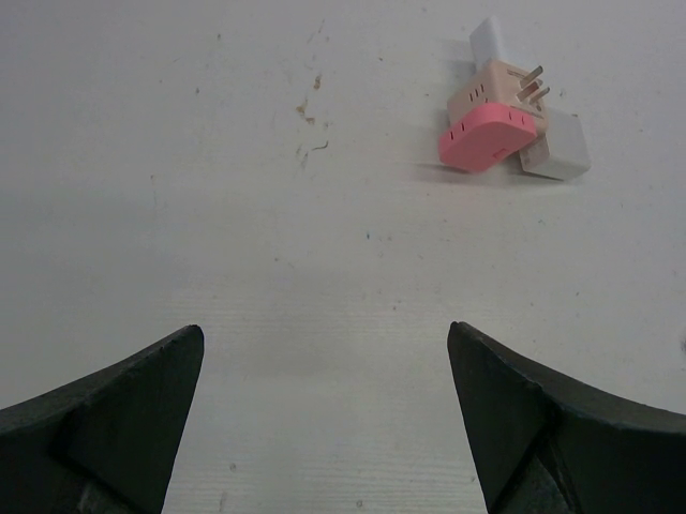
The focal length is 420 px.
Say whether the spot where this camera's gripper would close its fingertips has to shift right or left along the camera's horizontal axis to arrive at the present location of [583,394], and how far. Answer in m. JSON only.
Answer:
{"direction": "right", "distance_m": 0.056}

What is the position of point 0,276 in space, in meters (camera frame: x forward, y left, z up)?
(0.305, 0.258, -0.012)

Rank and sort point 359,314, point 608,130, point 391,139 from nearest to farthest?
point 359,314, point 391,139, point 608,130

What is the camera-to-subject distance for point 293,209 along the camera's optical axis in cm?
34.6

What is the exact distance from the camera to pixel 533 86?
1.051ft

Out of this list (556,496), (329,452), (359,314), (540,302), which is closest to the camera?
(556,496)

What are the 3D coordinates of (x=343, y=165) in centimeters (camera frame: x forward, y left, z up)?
(36.3, 0.6, 8.2)

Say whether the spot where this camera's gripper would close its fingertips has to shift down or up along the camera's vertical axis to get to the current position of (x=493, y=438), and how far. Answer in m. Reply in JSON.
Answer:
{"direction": "down", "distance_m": 0.021}

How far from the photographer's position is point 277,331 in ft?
1.042

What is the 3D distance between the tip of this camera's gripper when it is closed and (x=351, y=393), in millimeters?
180

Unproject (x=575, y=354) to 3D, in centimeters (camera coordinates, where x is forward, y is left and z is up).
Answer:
(34.2, -18.6, -7.8)

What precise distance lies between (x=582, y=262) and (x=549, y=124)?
123 millimetres

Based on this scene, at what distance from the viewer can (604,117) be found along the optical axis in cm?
41.3

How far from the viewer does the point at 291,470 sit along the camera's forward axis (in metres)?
0.293

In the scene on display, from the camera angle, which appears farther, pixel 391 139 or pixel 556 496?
pixel 391 139

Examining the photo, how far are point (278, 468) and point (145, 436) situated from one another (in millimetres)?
214

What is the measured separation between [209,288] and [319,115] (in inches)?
7.09

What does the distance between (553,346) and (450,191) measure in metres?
0.156

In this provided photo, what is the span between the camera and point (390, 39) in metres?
0.406

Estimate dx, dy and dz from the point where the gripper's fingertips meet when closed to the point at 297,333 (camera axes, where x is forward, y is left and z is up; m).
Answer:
(0.171, 0.032, -0.031)

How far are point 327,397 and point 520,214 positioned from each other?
0.752 feet

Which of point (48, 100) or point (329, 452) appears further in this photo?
point (48, 100)

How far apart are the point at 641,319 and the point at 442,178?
0.694 ft

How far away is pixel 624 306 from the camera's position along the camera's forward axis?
1.177 ft

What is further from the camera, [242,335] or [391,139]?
[391,139]

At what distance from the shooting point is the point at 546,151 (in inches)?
13.45

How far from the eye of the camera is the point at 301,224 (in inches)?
13.52
